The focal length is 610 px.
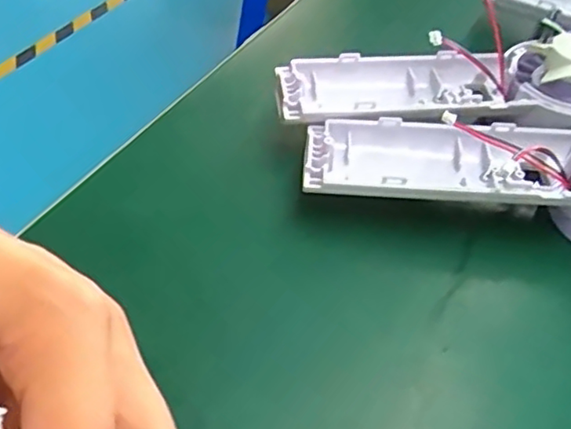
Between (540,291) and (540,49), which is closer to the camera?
(540,291)

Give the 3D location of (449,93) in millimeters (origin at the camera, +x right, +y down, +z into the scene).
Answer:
(81, -60, 299)

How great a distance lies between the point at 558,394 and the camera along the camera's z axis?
253 millimetres

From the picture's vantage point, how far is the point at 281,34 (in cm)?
116.3

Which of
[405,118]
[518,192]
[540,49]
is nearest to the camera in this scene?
[518,192]

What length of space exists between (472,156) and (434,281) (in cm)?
5.8

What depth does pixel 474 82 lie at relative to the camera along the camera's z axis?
0.986 ft

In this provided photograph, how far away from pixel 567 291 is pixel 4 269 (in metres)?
0.211

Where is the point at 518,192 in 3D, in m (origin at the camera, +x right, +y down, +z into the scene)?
(0.095, -0.009, 0.246)

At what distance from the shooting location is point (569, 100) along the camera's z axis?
0.285 meters

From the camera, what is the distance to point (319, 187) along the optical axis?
0.249m

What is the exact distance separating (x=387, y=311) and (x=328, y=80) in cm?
11.5

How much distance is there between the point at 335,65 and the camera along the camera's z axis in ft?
0.981

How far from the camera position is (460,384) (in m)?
0.276

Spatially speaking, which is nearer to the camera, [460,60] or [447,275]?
[447,275]

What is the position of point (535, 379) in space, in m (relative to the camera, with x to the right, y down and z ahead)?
(0.106, 0.070, 0.255)

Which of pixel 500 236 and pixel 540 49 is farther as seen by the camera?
pixel 540 49

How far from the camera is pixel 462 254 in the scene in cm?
26.1

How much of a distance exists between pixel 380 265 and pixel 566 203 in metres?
0.083

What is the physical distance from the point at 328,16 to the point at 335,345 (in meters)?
0.832

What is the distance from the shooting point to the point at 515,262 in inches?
10.13

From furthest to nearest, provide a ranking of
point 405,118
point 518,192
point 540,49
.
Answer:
1. point 540,49
2. point 405,118
3. point 518,192
